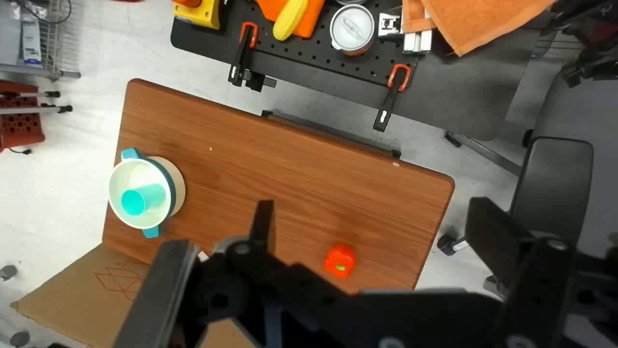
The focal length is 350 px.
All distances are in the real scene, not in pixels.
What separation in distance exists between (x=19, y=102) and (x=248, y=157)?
1445 mm

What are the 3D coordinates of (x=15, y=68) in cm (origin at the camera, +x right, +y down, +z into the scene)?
(-114.4, -41.3, 137.2)

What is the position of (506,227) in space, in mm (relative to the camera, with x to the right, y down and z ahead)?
(73, 20, 132)

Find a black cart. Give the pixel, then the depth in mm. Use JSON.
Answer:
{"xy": [309, 67], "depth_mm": 613}

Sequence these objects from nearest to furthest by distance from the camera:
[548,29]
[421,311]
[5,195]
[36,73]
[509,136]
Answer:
1. [421,311]
2. [548,29]
3. [509,136]
4. [36,73]
5. [5,195]

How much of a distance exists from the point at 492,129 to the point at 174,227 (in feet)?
1.938

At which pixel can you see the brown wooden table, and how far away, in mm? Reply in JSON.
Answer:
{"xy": [309, 183], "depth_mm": 605}

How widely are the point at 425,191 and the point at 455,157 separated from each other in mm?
748

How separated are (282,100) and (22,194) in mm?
1428

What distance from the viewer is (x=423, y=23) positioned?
20.29 inches

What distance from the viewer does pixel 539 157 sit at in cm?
49.7

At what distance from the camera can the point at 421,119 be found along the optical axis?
1.914 ft

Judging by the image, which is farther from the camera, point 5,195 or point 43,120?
point 5,195

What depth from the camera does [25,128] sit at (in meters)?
1.550

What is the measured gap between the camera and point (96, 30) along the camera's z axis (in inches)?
59.51

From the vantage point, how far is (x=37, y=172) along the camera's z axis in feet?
5.623

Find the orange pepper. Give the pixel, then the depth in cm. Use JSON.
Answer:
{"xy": [340, 261], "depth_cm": 57.1}

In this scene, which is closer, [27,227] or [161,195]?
[161,195]

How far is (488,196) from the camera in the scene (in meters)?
1.235

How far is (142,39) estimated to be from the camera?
4.821 ft
